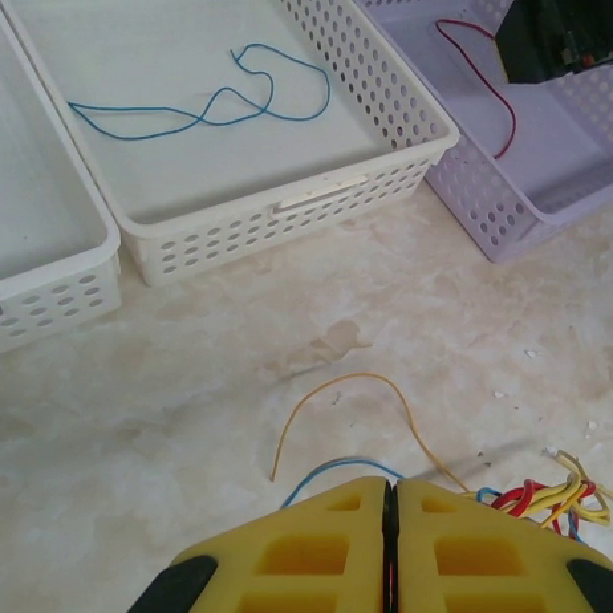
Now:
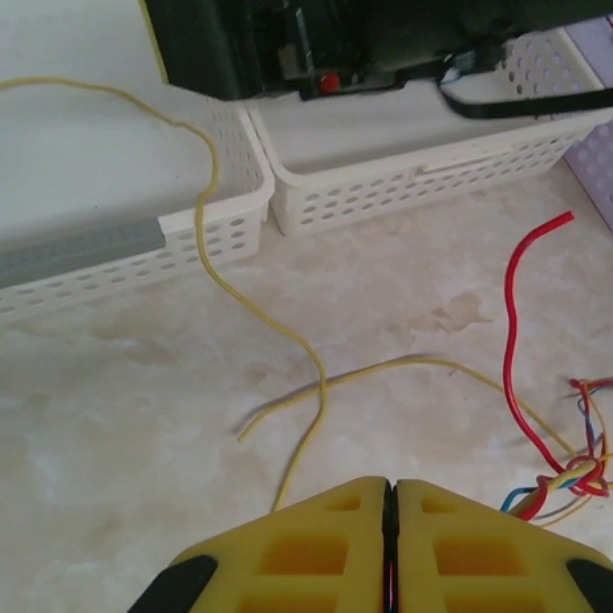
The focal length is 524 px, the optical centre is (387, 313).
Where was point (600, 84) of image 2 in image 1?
[443, 111]
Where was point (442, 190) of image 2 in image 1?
[308, 224]
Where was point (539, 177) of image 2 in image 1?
[404, 201]
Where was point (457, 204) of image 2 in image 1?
[326, 236]
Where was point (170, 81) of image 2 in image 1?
moved
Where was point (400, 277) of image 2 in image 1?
[274, 314]
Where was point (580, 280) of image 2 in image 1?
[453, 295]
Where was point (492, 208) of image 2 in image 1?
[362, 236]
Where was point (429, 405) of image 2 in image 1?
[315, 437]
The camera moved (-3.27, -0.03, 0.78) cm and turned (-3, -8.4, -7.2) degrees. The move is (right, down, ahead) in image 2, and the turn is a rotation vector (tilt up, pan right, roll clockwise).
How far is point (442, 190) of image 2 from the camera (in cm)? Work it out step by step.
Match in image 1: (308, 224)
Lens distortion: small
Without the rotation = (308, 224) rotated by (3, 8.4, 7.2) degrees = (398, 192)
Disparity in x = 398 - 442 = -44 px
Pixels from centre = 398 - 387 = 11 px
Depth = (focal length × move right - pixels from centre × move ahead) / disparity = (524 × (-3.27) - 11 × 0.78) / (-44) = (-1713.48 - 8.58) / (-44) = -1722.06 / (-44) = 39.1 cm
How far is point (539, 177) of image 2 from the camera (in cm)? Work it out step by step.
Match in image 1: (404, 201)
Lens distortion: small
Without the rotation = (404, 201) rotated by (3, 8.4, 7.2) degrees = (499, 178)
Disparity in x = 499 - 539 = -40 px
Pixels from centre = 499 - 387 = 112 px
Depth = (focal length × move right - pixels from centre × move ahead) / disparity = (524 × (-3.27) - 112 × 0.78) / (-40) = (-1713.48 - 87.36) / (-40) = -1800.84 / (-40) = 45.0 cm
